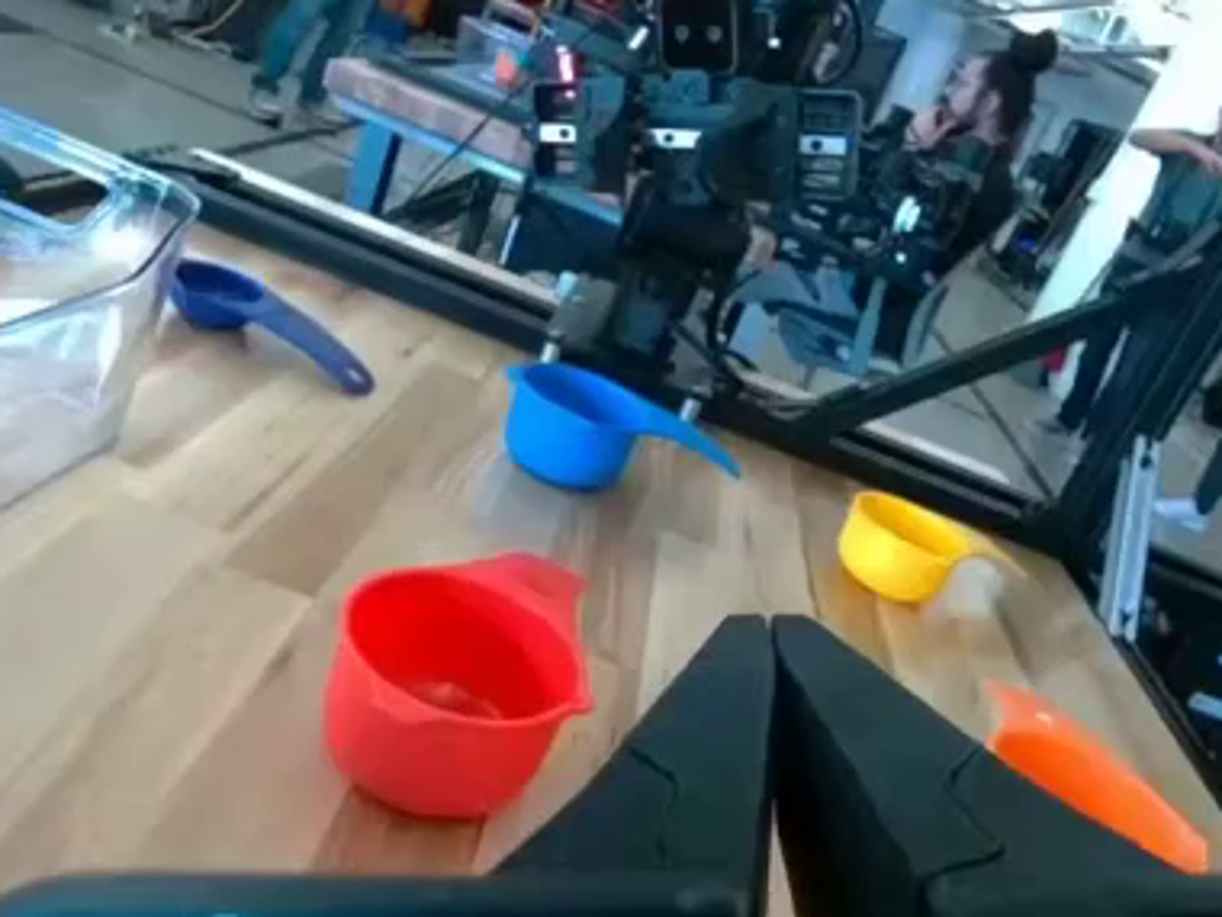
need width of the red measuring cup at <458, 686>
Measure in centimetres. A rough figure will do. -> 8 cm
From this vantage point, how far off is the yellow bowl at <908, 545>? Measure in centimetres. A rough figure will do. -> 59 cm
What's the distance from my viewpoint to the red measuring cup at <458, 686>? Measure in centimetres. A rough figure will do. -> 36 cm
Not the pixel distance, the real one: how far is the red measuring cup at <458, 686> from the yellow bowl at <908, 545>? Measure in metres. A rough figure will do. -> 0.31 m
